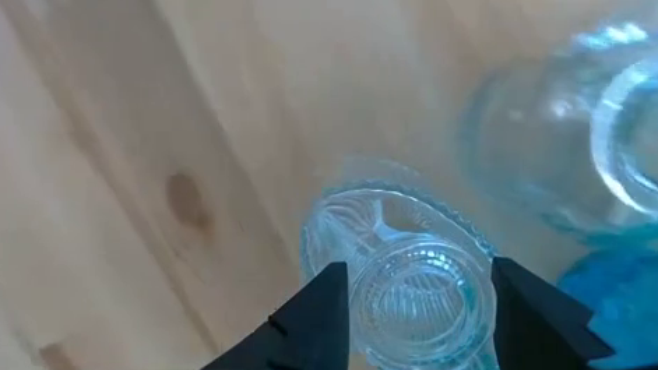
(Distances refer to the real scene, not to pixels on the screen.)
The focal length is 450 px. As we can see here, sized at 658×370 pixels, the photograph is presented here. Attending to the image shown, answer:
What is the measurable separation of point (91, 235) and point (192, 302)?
0.062 meters

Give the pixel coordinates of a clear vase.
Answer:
(407,295)

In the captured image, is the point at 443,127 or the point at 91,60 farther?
the point at 91,60

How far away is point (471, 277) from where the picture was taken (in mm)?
97

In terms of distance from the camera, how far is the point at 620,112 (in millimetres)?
93

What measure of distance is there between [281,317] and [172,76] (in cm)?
19.2

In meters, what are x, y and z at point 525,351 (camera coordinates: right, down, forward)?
(0.034, 0.028, 0.073)

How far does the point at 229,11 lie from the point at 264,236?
0.365ft

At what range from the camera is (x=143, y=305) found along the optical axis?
25.2 centimetres

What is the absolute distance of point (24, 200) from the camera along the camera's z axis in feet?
0.816

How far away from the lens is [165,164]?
24.2 centimetres

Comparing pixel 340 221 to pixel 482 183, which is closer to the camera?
pixel 340 221

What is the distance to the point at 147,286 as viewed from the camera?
25.0cm

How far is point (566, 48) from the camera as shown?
18.3 cm

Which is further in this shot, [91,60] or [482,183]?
[91,60]

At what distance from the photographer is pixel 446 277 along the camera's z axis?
3.82 inches

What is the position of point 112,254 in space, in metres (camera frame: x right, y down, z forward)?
(-0.113, 0.037, 0.249)

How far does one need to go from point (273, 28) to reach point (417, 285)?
0.429ft
